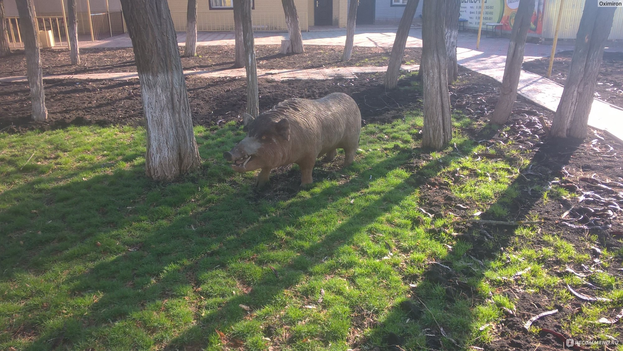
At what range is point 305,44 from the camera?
19.8 m

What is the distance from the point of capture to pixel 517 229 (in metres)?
4.90

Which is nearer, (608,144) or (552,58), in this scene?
(608,144)

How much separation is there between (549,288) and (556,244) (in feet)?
2.87

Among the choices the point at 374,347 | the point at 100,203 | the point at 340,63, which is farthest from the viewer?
the point at 340,63

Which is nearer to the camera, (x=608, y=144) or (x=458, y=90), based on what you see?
(x=608, y=144)

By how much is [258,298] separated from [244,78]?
9.50 meters

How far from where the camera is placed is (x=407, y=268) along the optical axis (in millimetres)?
4262

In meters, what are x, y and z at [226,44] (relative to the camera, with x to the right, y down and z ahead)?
(-4.34, -6.69, 19.59)

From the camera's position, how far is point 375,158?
7105mm

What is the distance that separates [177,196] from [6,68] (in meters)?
12.1

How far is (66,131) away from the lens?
8070 millimetres

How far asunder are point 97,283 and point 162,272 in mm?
629

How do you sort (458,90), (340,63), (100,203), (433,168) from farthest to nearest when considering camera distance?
(340,63), (458,90), (433,168), (100,203)

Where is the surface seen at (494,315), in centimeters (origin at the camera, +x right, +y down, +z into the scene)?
(171, 130, 359)

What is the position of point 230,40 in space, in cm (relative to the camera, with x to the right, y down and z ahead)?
(-438, -730, 2084)

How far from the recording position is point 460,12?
27.3 m

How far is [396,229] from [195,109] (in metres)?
6.41

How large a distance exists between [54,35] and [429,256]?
2394 centimetres

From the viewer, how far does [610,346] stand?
10.6 ft

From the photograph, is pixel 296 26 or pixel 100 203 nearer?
pixel 100 203

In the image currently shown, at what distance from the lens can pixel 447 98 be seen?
7.43 m

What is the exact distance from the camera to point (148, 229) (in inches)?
195
